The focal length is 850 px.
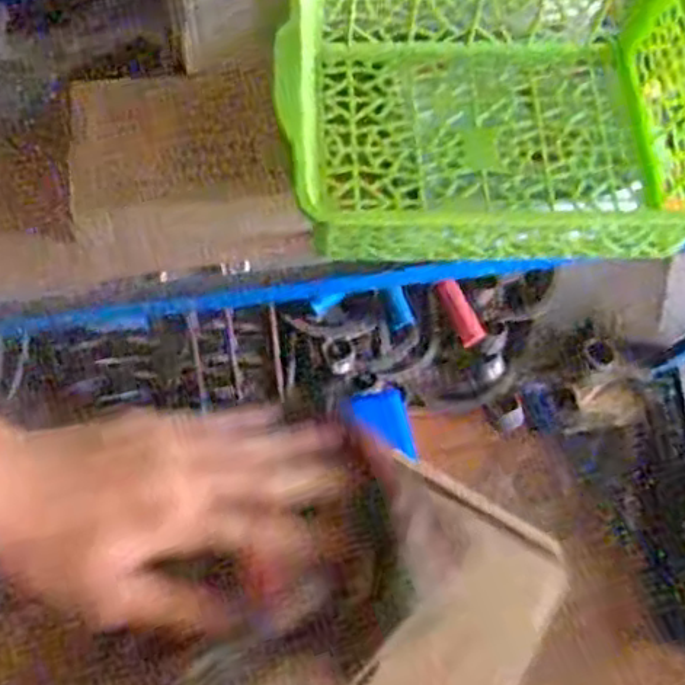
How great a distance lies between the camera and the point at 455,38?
665mm

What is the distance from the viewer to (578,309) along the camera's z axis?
1228mm

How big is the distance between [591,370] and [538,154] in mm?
640

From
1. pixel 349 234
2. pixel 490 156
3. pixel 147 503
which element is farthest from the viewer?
pixel 490 156

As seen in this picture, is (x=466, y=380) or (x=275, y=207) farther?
(x=466, y=380)

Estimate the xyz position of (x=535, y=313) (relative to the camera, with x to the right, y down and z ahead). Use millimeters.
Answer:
(275, -42, 1227)

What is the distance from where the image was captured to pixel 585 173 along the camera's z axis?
63.4cm

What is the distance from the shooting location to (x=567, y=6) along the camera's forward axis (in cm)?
64.3

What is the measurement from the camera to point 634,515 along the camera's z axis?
1.244m

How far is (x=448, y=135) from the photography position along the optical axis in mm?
636

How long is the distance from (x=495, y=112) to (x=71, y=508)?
1.437 ft

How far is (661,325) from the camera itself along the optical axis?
1268 mm

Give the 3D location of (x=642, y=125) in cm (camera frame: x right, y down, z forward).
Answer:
(22.7, -16.5, 65.0)

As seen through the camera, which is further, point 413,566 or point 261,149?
point 261,149

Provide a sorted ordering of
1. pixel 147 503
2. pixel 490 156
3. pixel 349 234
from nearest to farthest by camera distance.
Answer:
pixel 147 503
pixel 349 234
pixel 490 156

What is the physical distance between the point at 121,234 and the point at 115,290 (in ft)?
0.153

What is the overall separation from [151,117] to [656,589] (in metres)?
0.960

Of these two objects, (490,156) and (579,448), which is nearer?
(490,156)

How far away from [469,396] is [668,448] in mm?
286

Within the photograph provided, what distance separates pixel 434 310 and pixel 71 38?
66.2cm

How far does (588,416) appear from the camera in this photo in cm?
125.0

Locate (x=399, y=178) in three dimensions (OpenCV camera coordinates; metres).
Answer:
(0.041, -0.120, 0.618)

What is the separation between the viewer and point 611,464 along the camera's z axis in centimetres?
125.4
